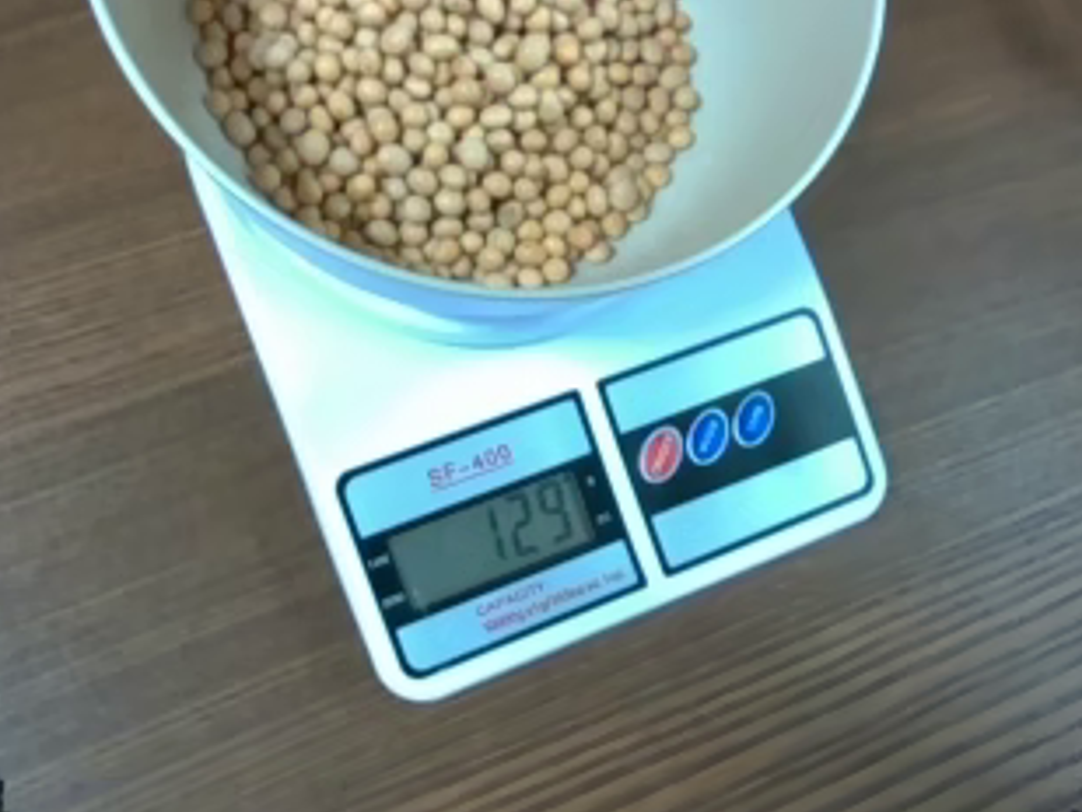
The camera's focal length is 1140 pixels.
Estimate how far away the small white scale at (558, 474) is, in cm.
31.1
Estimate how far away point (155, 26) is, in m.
0.24
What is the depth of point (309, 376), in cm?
28.5
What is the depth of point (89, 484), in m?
0.29
